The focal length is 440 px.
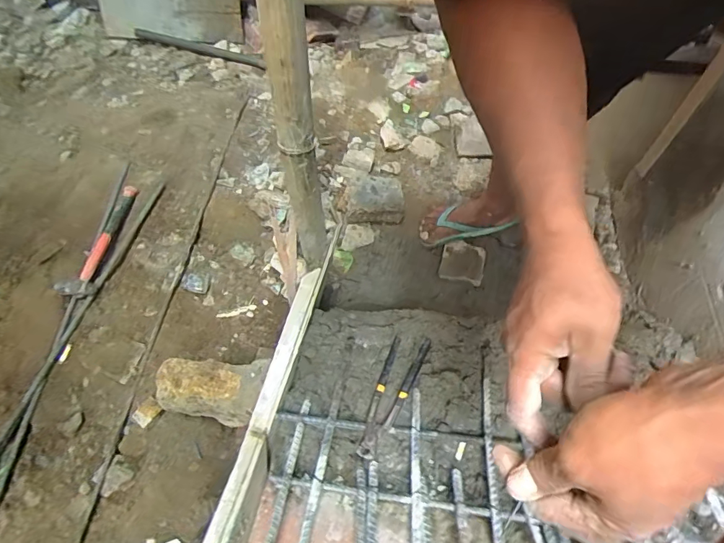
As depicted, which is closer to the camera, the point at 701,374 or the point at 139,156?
the point at 701,374

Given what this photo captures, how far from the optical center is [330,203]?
3.910 feet

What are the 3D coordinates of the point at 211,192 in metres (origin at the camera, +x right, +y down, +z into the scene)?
(-0.423, -0.222, 1.248)

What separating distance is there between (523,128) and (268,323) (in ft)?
2.922

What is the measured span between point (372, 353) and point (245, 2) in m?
1.406

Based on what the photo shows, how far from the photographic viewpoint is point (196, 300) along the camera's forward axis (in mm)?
1118

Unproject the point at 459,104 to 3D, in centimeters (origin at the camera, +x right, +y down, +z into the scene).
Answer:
(30.4, -52.0, 138.2)

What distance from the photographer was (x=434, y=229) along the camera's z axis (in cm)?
115.6

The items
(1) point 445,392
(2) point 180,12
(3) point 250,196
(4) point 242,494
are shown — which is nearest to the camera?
(4) point 242,494

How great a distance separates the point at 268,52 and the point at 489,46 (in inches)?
16.84

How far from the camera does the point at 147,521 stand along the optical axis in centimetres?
87.9

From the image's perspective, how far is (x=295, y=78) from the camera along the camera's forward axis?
0.730 metres

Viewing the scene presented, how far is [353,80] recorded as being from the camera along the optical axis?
1.494 metres

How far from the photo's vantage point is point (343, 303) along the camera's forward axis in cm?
113.3

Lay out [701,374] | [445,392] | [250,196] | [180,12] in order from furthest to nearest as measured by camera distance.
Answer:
[180,12] > [250,196] > [445,392] > [701,374]

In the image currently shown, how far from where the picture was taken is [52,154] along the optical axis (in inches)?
55.47

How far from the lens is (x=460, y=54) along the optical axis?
0.374 m

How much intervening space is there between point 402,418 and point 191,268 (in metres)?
0.714

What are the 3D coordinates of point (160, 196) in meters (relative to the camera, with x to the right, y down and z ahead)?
(-0.553, -0.206, 1.215)

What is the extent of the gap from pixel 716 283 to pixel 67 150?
5.637 feet

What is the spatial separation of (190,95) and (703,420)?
1584 millimetres

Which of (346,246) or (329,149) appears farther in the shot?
(329,149)

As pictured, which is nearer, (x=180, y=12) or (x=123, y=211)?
(x=123, y=211)
